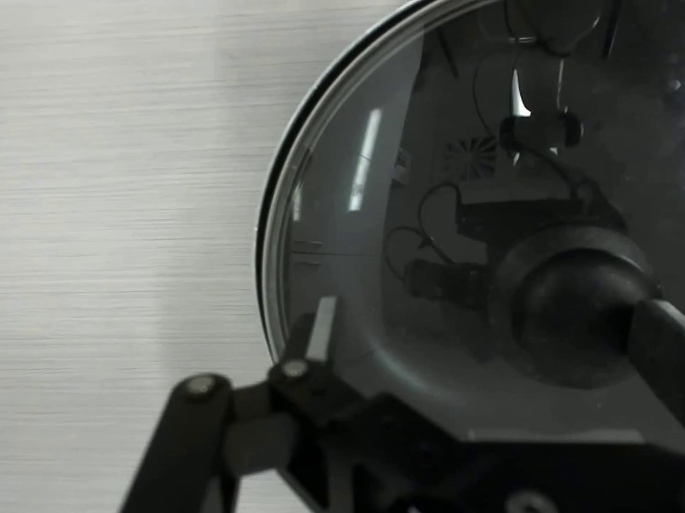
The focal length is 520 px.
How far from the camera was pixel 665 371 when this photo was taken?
0.135 metres

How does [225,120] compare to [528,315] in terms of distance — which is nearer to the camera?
[528,315]

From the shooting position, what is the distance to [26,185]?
1.229 ft

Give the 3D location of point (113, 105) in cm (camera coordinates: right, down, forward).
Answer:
(-14.6, -9.8, 35.3)

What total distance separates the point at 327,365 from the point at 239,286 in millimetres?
249

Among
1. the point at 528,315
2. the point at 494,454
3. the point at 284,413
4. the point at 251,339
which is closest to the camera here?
the point at 494,454

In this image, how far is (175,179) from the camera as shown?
35.5cm

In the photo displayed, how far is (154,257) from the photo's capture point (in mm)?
369

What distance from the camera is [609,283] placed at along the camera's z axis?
0.516ft

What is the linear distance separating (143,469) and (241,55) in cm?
29.2

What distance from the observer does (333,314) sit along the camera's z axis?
14.4 cm

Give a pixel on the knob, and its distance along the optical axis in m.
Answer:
(573, 306), 0.160 m

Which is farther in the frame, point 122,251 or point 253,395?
point 122,251

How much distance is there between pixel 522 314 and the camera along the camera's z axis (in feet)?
0.539

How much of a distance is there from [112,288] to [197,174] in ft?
0.339

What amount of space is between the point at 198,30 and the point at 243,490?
0.319 m

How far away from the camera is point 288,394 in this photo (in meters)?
0.109

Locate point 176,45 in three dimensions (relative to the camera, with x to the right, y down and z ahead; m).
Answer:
(-0.103, -0.132, 0.338)
